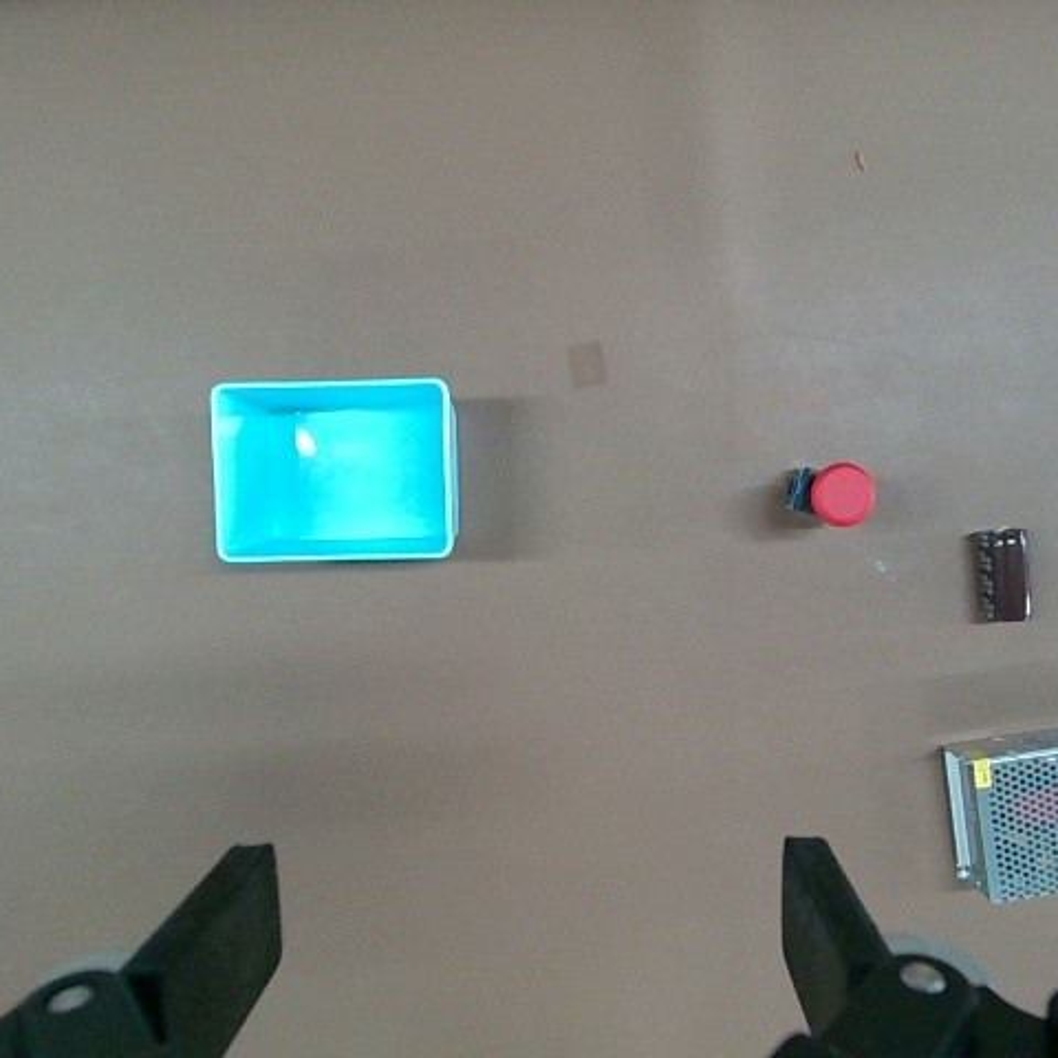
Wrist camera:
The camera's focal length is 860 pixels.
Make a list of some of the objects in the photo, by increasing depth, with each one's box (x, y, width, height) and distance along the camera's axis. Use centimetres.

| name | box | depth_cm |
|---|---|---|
| small bottle with red cap | [785, 463, 92, 64] | 50.8 |
| dark brown rectangular object | [974, 527, 58, 95] | 57.0 |
| blue plastic tray | [209, 379, 249, 183] | 58.4 |

